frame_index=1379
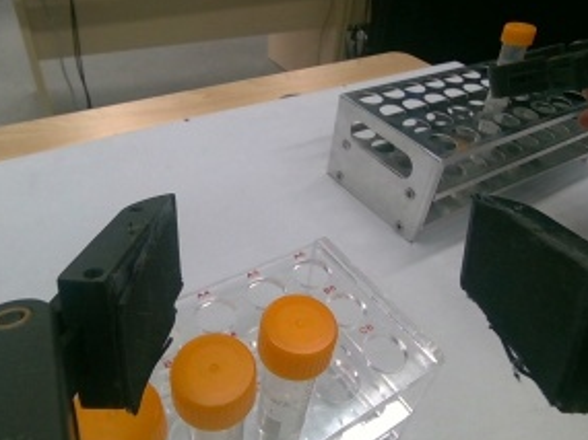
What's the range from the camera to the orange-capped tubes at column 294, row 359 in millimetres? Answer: ~113 mm
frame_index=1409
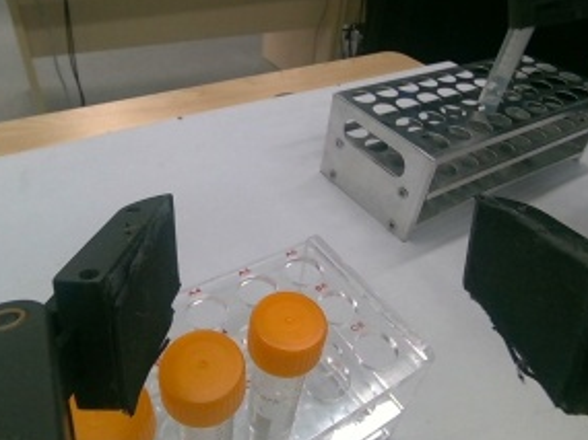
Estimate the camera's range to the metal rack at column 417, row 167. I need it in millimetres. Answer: ~295 mm
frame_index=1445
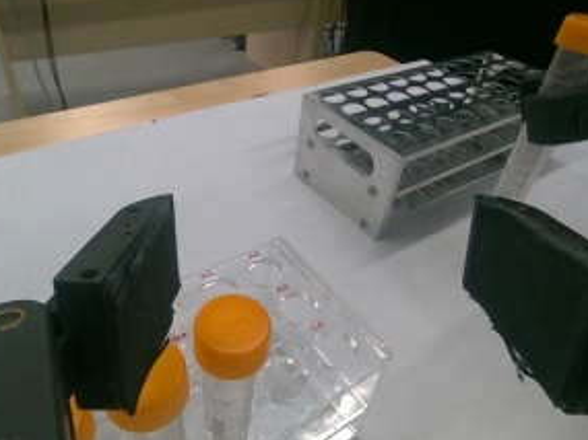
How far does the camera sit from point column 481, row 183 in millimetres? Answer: ~397 mm
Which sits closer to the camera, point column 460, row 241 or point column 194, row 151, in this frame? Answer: Point column 460, row 241
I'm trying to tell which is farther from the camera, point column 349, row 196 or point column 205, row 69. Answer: Point column 205, row 69
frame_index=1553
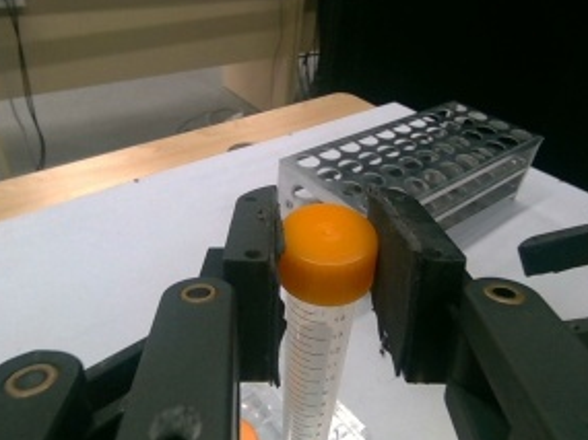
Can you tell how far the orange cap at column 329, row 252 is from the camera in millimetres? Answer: ~96 mm
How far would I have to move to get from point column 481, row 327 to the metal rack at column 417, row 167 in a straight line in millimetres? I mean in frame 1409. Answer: ~107 mm
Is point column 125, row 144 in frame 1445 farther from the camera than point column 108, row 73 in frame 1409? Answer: No
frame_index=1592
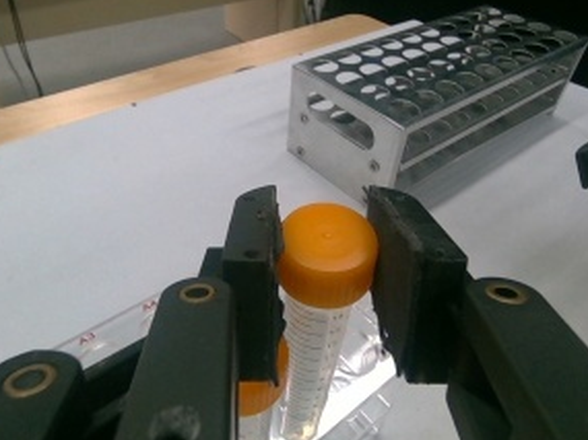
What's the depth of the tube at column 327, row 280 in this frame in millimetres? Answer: ~94 mm
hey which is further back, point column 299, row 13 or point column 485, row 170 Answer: Point column 299, row 13
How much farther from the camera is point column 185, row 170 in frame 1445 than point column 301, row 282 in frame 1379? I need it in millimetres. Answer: 178 mm
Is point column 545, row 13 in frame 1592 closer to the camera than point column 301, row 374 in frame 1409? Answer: No
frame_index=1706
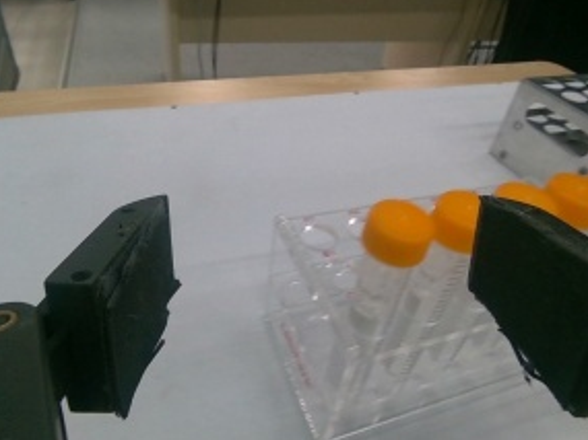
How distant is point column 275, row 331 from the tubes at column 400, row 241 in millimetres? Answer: ~132 mm
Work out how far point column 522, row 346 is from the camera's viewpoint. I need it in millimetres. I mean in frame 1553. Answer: ~61 mm
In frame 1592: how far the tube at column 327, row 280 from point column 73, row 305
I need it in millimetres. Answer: ~202 mm
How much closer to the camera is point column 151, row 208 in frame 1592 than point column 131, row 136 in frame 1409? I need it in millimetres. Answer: 98 mm
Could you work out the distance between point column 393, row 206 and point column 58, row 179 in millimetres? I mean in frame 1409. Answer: ~259 mm
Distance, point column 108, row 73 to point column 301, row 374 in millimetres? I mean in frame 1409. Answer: ~2253 mm
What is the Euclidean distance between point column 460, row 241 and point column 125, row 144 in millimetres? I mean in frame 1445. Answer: ~296 mm
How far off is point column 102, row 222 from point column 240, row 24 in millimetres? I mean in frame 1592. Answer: ~2071 mm
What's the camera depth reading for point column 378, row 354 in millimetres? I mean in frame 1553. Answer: ~307 mm
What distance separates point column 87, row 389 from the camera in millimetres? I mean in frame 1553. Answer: ~65 mm
